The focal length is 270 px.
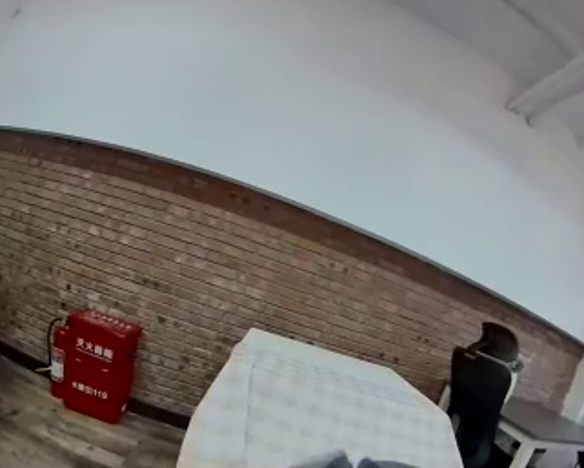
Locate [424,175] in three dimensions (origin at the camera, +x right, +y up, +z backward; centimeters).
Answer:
(53.7, 26.7, -109.5)

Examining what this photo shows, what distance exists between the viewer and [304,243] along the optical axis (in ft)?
3.81

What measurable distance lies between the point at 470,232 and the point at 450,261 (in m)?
0.17

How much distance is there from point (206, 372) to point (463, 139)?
1.59 m

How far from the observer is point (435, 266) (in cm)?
108.5

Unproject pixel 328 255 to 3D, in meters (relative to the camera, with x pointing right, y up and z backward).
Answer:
(0.148, -0.087, -1.143)

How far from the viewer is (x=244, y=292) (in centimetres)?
118.5

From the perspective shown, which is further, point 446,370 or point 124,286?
point 124,286

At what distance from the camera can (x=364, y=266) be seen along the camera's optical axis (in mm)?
1116

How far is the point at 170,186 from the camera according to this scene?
128.4cm

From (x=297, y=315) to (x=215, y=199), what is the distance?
612 millimetres

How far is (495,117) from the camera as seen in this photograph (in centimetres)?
113.4

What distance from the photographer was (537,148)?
111.9cm

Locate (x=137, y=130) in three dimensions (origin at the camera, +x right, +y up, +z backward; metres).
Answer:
(-0.683, 0.480, -1.225)

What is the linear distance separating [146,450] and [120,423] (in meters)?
0.25

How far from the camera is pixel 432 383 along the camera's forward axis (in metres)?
1.03

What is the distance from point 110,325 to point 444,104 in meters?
1.81

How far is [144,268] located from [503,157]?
176.5cm

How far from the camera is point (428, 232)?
107.7 centimetres
